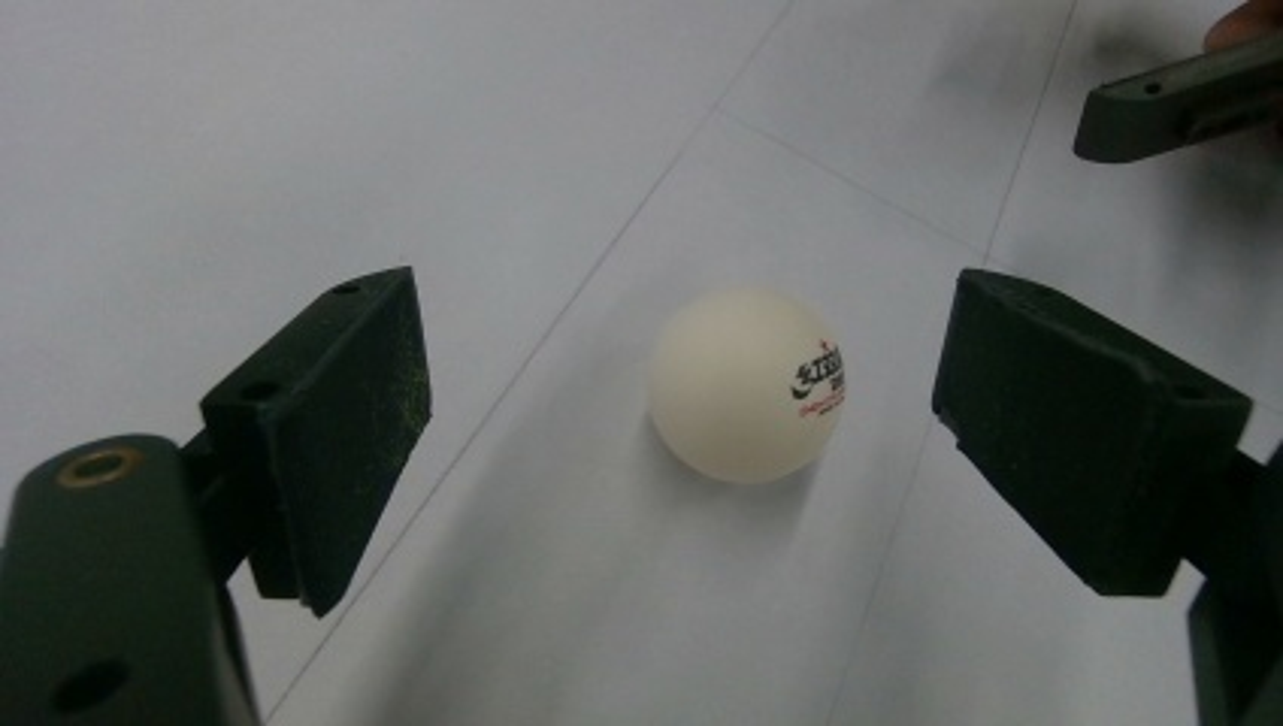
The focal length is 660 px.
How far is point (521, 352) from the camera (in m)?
0.15
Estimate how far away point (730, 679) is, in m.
0.13
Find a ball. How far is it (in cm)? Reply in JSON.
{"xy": [745, 388], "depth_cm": 11.8}
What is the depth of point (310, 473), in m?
0.07
